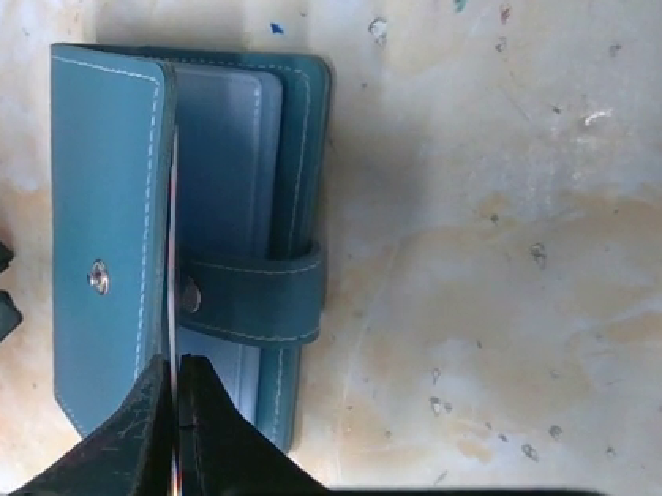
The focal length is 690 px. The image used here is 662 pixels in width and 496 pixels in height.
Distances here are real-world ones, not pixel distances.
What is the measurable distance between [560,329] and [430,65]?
0.059 m

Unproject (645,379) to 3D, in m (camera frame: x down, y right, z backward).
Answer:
(0.025, 0.057, -0.139)

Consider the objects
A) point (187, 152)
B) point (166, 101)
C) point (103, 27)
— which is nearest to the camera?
point (166, 101)

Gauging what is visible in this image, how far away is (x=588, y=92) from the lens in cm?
13.4

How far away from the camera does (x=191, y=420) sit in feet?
0.328

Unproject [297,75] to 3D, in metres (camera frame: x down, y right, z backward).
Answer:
(-0.038, -0.008, -0.154)

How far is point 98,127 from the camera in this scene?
6.01 inches

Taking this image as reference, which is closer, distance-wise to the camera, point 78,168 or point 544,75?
point 544,75

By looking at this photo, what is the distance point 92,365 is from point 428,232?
0.300ft

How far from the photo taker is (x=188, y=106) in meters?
0.156

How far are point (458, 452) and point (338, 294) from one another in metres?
0.045

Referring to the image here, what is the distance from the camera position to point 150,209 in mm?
142

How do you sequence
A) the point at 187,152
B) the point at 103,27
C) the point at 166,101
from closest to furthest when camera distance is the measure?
the point at 166,101, the point at 187,152, the point at 103,27

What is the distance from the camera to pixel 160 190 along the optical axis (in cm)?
14.0

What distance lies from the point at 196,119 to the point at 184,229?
0.027m

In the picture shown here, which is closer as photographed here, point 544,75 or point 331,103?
point 544,75

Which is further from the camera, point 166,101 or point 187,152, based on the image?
point 187,152

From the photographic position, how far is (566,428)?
5.82 inches

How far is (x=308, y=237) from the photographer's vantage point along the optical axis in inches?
6.42

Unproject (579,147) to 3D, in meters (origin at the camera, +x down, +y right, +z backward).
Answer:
(-0.018, 0.044, -0.137)

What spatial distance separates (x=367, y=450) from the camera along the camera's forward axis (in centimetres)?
17.2

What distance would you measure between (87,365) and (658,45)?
143mm
